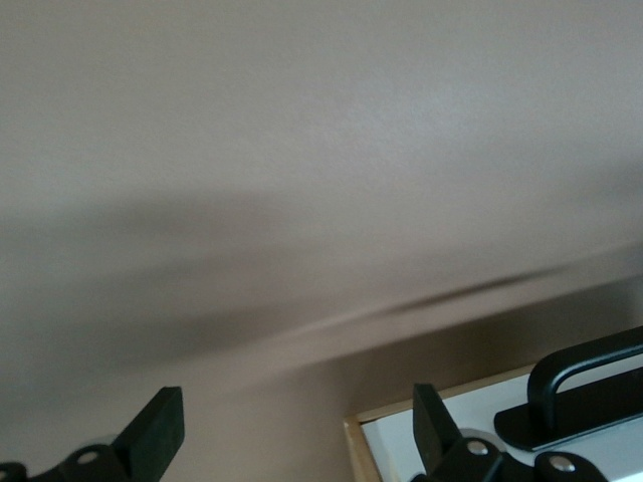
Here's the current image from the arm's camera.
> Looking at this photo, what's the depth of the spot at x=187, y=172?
27.9 centimeters
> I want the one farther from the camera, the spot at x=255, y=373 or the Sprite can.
Not visible
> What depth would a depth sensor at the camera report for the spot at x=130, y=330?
29.5 centimeters
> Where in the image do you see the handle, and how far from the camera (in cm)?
x=594, y=387, 22.8 centimeters
